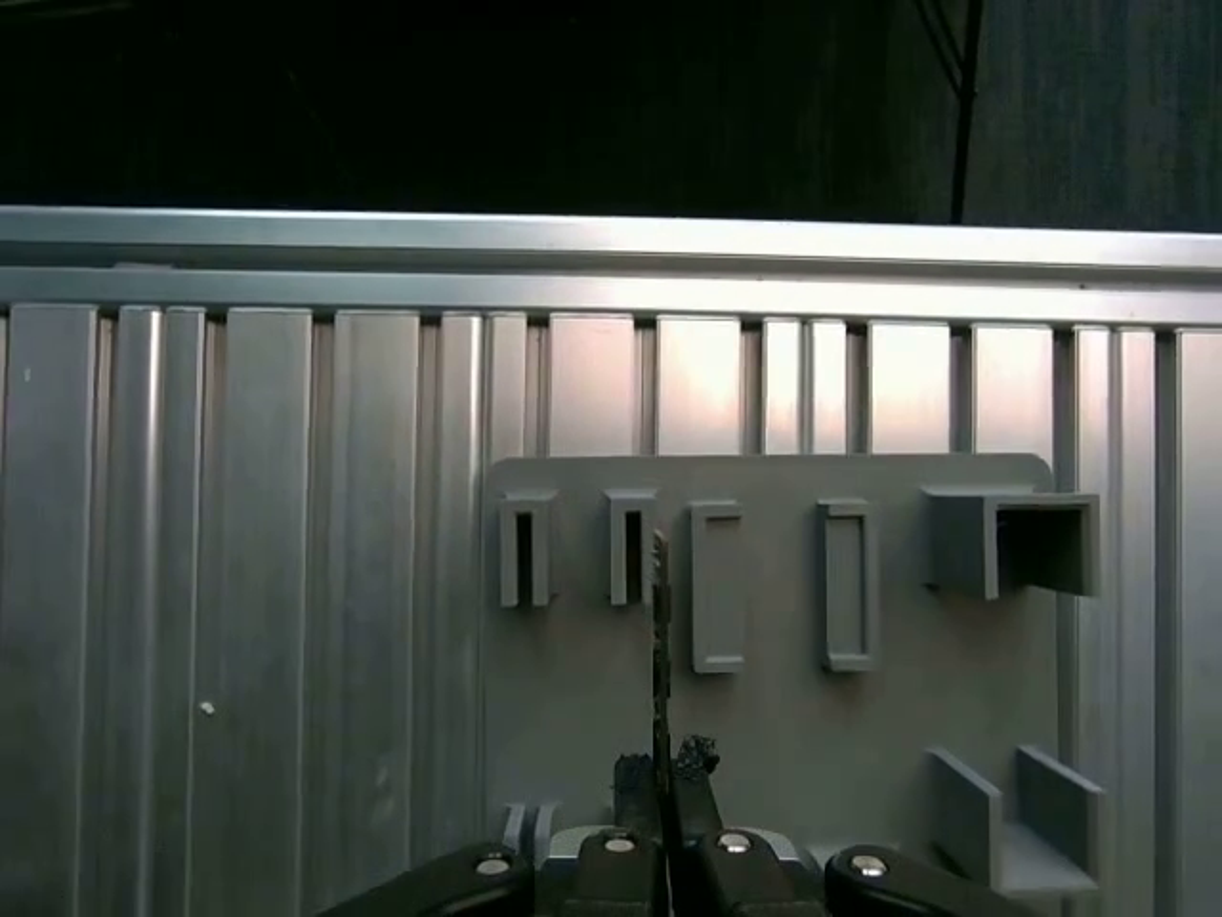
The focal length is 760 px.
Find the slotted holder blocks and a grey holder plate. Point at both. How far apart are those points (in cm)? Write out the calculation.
Slotted holder blocks: pixel (716, 585), depth ≈ 26.5 cm
Grey holder plate: pixel (783, 726), depth ≈ 27.2 cm
Gap in the image plane ≈ 5.8 cm
Depth gap = 27.2 − 26.5 = 0.7 cm
Distance = √(gap in the image plane² + depth gap²) = √(5.8² + 0.7²) = 5.8 cm
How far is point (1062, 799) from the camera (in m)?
0.249
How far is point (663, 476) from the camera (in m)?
0.272
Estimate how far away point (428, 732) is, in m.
0.274
